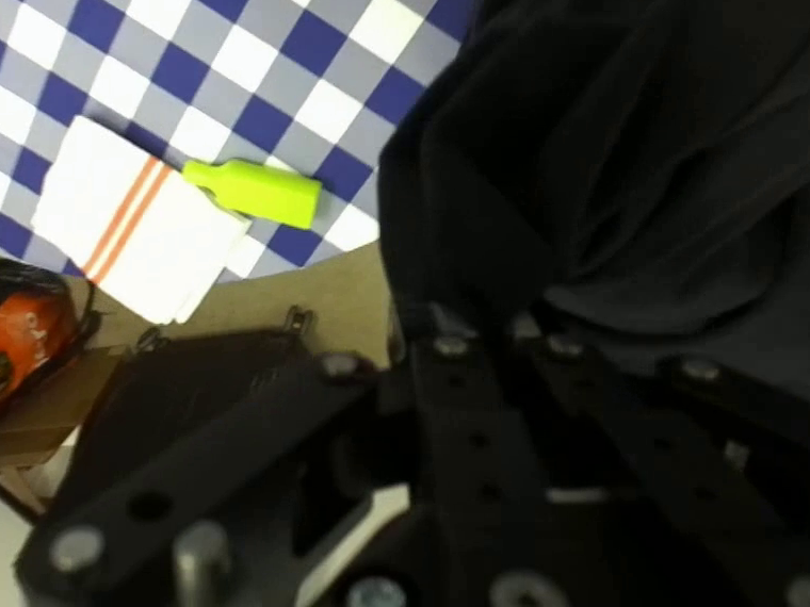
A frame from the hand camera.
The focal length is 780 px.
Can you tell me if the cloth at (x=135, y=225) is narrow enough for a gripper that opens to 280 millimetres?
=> Yes
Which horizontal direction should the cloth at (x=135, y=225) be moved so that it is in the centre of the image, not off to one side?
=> right
